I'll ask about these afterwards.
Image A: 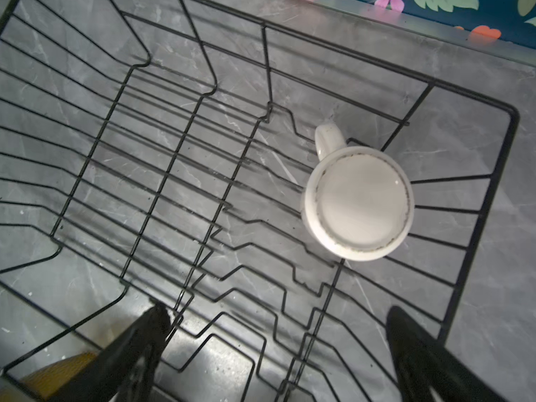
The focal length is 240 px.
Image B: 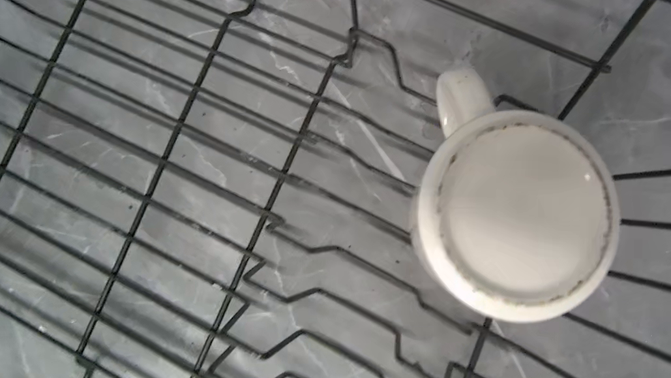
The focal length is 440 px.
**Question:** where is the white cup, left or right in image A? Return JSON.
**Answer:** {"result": "right"}

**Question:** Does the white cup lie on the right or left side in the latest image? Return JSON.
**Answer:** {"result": "right"}

